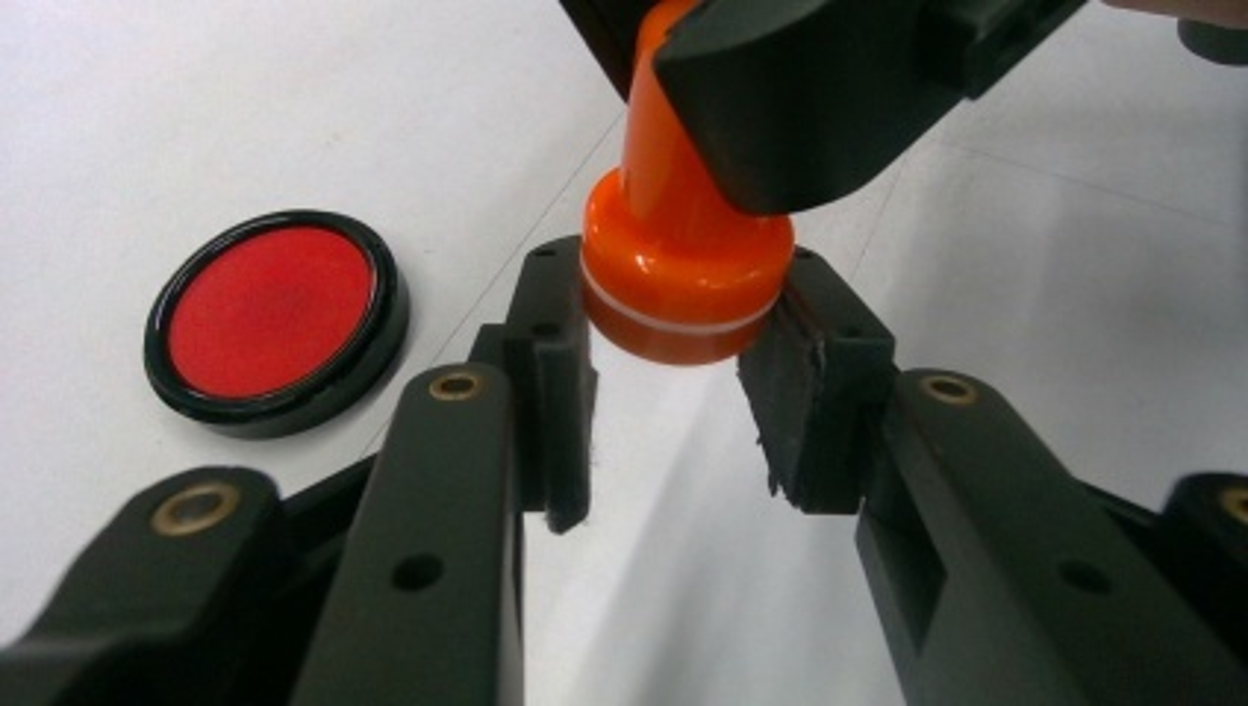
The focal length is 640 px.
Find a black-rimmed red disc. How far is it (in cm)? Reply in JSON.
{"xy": [278, 313], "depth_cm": 17.3}
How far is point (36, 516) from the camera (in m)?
0.161
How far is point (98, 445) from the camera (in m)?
0.170
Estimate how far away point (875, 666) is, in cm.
13.1
